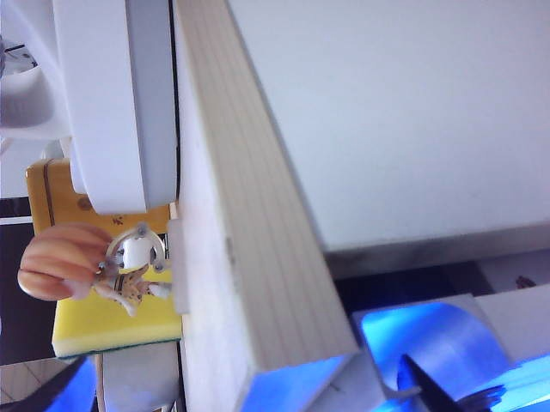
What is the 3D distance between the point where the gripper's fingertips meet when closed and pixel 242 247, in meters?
0.026

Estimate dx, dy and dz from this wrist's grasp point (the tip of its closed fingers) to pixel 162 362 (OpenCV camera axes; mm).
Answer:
(-118, 134, 329)

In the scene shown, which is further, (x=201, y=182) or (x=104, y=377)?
(x=104, y=377)

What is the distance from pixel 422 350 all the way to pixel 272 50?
0.118 meters

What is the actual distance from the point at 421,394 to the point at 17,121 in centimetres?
36.3

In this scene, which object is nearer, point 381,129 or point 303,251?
point 303,251

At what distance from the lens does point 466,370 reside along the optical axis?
99mm

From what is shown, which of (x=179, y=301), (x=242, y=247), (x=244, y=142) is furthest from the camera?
(x=179, y=301)

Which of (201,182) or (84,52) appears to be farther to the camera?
(84,52)

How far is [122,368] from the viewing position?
40.7 cm

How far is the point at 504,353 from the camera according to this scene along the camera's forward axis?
0.302 feet

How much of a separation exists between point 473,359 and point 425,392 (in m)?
0.023

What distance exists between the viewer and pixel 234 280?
0.307 ft

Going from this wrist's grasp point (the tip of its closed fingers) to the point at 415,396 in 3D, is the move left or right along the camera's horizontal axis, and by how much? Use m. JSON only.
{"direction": "right", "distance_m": 0.037}

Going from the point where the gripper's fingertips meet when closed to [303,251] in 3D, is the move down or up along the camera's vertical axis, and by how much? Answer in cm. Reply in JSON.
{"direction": "up", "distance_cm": 2.5}

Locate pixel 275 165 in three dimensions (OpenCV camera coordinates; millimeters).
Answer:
(-1, -12, 117)

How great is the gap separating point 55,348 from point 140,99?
24.1cm

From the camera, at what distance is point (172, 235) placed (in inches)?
10.42

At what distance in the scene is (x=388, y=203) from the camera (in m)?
0.114

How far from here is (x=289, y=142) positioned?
0.124 m

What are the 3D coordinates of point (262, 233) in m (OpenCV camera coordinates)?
(-0.005, 0.008, 0.101)

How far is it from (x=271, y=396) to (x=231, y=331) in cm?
1.8

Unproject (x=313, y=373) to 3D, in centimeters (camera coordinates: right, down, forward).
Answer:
(0.8, 3.9, 9.1)

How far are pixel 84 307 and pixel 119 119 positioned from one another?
0.213 m

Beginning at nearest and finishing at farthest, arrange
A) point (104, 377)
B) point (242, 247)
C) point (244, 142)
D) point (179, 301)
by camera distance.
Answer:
point (242, 247) < point (244, 142) < point (179, 301) < point (104, 377)

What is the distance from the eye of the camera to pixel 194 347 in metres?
0.230

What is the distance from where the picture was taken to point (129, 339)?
0.339 m
